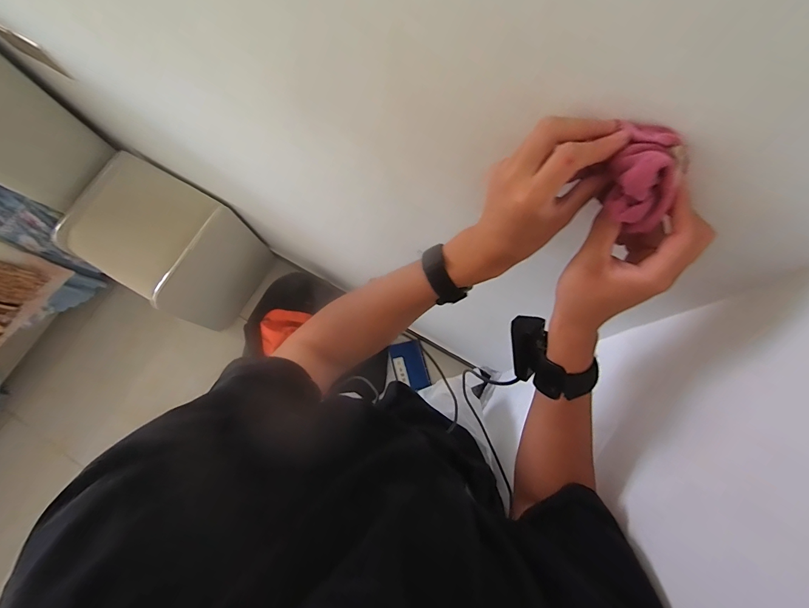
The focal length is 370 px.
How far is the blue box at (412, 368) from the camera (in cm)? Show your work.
Edge pixels: (402, 342), (416, 391)
True size: about 20.4 cm
Apparent size = sqrt((416 - 402)^2 + (391 - 342)^2) = 51 px
Depth = focal length * true size / apparent size = 370 * 20.4 / 51 = 148.0 cm
